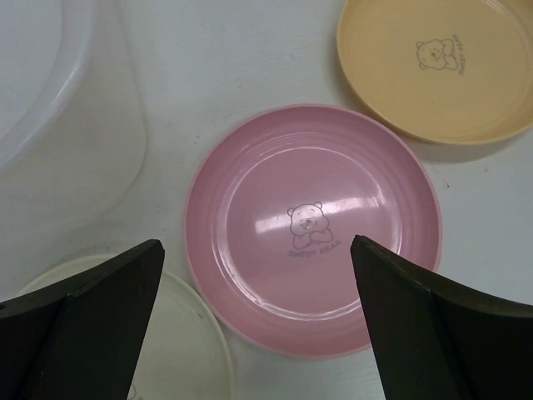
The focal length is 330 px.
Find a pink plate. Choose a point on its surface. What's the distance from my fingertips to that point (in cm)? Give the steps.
Where the fingertips would meet: pixel (256, 245), depth ≈ 14.9 cm
Pink plate: pixel (312, 225), depth ≈ 27.8 cm
Forward = object depth - fingertip depth = 27.8 - 14.9 = 12.9 cm
Right of the fingertips ≈ 4.3 cm
Down from the fingertips ≈ 0.0 cm
Total distance = sqrt(forward^2 + right^2 + down^2) = sqrt(12.9^2 + 4.3^2 + 0.0^2) = 13.6 cm
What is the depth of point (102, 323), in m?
0.095
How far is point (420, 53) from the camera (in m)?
0.308
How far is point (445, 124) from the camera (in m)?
0.289
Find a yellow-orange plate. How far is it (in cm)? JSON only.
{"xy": [433, 67], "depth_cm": 30.5}
